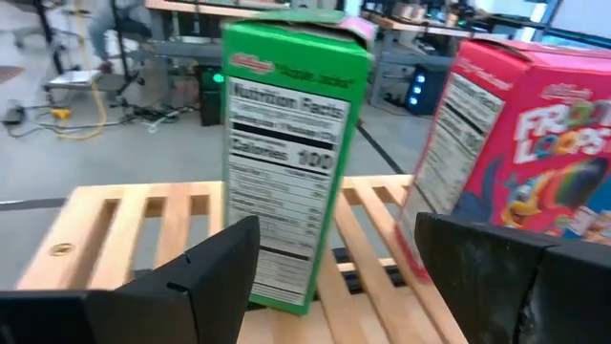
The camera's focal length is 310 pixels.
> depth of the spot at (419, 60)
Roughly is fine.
288 centimetres.
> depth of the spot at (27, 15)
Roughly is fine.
350 centimetres.
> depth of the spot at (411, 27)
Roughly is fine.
242 centimetres.
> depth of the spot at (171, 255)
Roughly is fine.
16 centimetres.
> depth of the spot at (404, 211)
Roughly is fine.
18 centimetres.
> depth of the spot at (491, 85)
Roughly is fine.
12 centimetres.
